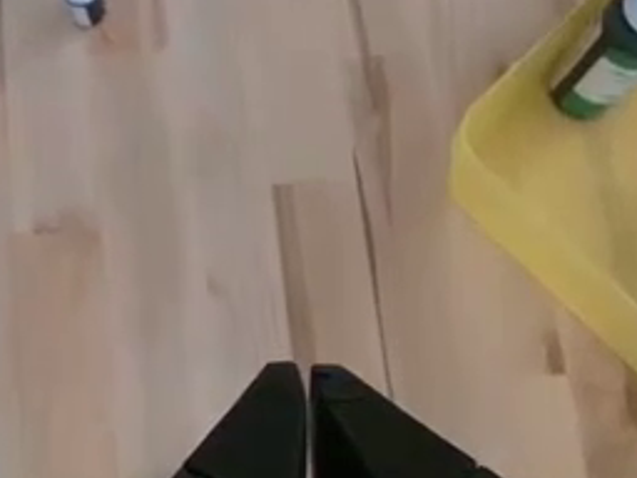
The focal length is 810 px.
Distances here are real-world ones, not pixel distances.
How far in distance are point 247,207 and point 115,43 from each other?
0.374ft

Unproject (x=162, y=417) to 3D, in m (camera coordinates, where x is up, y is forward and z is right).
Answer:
(-0.085, 0.380, -0.075)

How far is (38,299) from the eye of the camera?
0.387m

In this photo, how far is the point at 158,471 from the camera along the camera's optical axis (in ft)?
1.224

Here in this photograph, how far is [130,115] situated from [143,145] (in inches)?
0.70

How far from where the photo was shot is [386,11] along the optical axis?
17.45 inches

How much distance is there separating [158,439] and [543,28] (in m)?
0.294

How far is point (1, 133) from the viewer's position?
0.406m

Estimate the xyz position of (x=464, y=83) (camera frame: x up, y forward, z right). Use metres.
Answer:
(0.081, 0.437, 0.075)

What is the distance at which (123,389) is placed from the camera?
381 mm

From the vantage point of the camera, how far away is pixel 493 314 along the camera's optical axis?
0.407 m

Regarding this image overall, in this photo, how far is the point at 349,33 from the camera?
0.438 metres

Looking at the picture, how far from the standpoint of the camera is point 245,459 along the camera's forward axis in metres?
0.075

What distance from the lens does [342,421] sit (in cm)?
8.6

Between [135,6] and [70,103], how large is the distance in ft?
0.211

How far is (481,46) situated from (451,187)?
87 mm

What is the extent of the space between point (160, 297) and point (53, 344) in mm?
57

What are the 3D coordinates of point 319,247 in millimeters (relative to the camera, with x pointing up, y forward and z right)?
(-5, 407, 0)
